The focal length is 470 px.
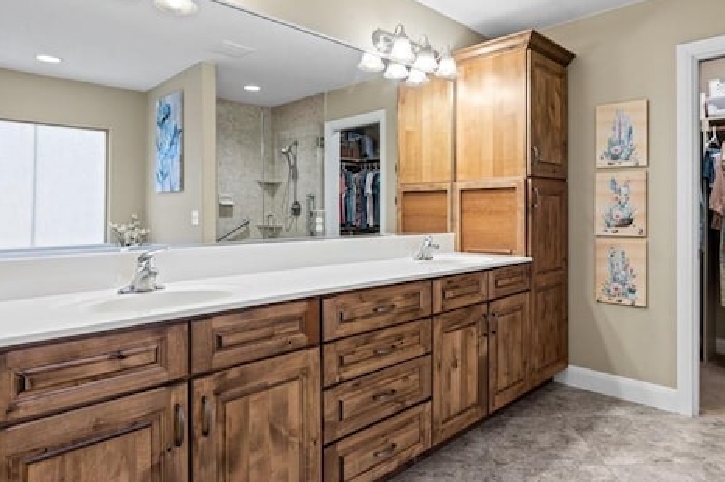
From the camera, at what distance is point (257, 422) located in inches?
59.8

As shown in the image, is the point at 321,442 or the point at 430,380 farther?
the point at 430,380

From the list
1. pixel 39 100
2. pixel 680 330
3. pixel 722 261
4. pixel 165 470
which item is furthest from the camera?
pixel 722 261

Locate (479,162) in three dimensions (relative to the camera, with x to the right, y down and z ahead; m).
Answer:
(0.74, -0.49, 2.87)

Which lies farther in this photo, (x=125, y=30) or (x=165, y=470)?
(x=125, y=30)

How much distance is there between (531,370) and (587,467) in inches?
26.6

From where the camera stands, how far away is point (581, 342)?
3.07 m

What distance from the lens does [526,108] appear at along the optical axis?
2647 mm

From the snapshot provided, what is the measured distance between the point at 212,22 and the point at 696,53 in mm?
2541

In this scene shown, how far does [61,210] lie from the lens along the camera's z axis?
1722 mm

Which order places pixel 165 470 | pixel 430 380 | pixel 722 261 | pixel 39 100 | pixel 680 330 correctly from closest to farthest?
pixel 165 470 < pixel 39 100 < pixel 430 380 < pixel 680 330 < pixel 722 261

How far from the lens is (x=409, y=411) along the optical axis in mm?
2010

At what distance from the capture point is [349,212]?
104 inches

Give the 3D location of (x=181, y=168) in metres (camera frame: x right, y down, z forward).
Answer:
(-0.72, -0.30, 1.97)

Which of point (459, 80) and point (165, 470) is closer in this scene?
point (165, 470)

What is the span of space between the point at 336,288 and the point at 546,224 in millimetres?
1713

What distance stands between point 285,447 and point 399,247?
1472 millimetres

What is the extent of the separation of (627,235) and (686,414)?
106 cm

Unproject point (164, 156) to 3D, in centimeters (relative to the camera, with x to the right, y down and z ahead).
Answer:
(-77, -34, 192)

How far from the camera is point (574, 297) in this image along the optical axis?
308 centimetres

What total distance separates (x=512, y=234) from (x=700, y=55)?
4.76 feet

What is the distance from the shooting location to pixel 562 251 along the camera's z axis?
302 cm

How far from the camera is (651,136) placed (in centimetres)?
266
